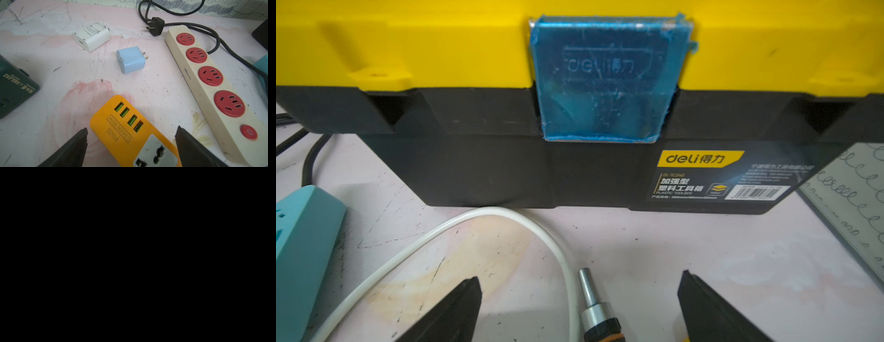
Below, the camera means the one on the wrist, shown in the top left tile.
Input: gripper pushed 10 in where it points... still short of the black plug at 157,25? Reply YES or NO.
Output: NO.
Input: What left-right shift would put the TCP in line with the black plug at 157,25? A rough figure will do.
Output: I'd say 0.06 m right.
